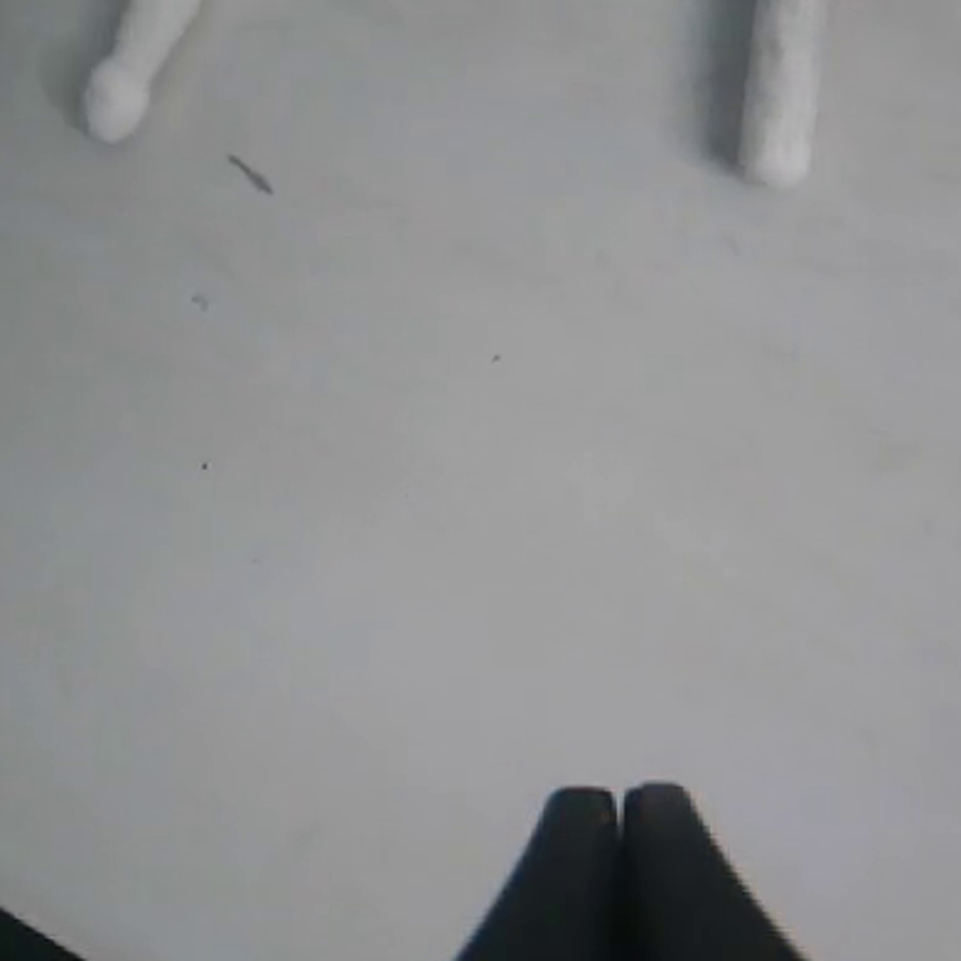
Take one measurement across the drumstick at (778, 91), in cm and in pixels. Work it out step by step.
Actual span ≈ 1.4 cm
Edges: (745, 88), (816, 95)
Span in the image = sqrt((816 - 745)^2 + (95 - 88)^2) = 71 px
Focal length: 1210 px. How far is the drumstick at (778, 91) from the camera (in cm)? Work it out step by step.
Depth = focal length * actual span / span in the image = 1210 * 1.4 / 71 = 23.9 cm
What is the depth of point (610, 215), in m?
0.26
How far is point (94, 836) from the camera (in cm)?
33.3
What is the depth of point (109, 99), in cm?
28.8
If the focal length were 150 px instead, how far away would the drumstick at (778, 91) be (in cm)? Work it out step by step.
Depth = focal length * actual span / span in the image = 150 * 1.4 / 71 = 3.0 cm
